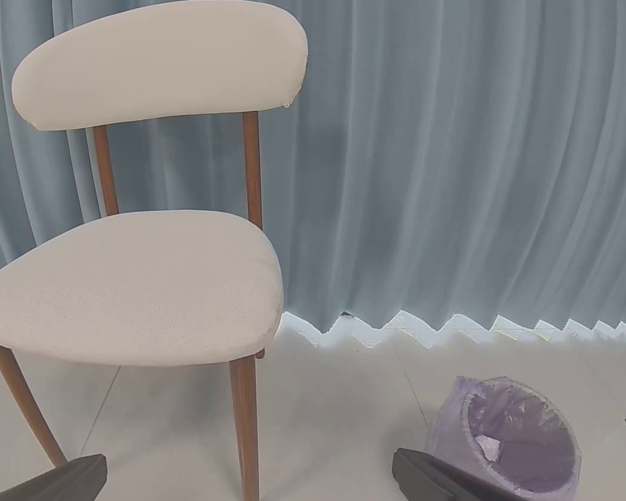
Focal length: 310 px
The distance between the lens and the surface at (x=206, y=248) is 39.3 cm.
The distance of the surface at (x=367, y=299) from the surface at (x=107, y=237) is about 72.1 cm.
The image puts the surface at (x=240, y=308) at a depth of 28.7 cm.
